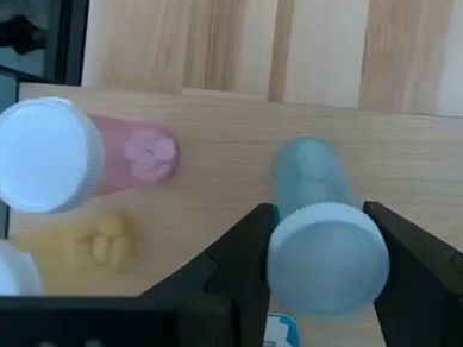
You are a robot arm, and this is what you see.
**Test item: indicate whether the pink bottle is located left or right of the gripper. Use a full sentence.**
Relative to the end effector, the pink bottle falls on the left.

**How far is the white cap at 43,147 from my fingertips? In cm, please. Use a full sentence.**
The straight-line distance between the gripper tips and the white cap at 43,147 is 7.1 cm.

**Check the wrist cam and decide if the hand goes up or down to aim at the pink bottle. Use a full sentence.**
In my own camera frame, to point at the pink bottle I have to go up.

